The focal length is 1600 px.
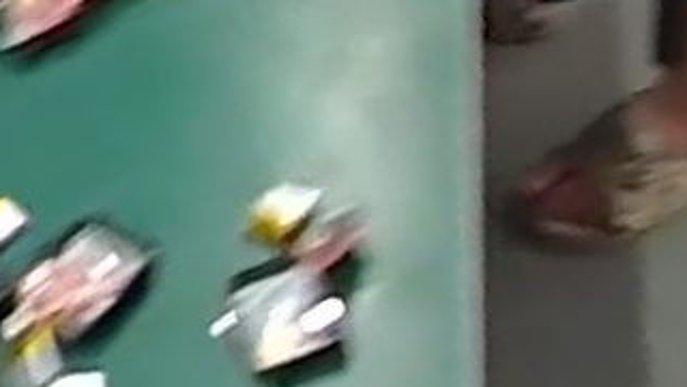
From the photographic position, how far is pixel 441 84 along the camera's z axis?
1.990ft

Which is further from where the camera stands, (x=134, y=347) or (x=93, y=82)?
(x=93, y=82)

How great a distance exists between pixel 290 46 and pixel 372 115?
50 millimetres

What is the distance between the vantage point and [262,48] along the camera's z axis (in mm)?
631

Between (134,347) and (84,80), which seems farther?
(84,80)

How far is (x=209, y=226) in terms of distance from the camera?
59.0 cm

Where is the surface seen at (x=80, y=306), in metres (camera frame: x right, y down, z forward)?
(-0.092, 0.039, 0.568)

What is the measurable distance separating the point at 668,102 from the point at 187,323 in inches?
30.96

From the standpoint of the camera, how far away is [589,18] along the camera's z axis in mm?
1321

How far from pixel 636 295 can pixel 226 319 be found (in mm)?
805

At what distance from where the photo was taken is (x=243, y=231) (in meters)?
0.59

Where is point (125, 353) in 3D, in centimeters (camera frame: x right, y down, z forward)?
(-7.5, 5.6, 56.3)

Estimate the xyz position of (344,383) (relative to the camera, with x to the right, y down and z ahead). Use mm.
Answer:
(0, 65, 549)

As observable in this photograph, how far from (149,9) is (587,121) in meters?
0.72

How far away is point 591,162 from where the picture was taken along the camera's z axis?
134.9 cm

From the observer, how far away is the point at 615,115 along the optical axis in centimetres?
135.5

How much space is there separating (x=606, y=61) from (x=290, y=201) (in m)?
0.76

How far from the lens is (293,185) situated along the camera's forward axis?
593 mm

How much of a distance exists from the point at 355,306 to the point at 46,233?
0.12 metres

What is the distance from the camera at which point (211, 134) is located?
61.4 cm
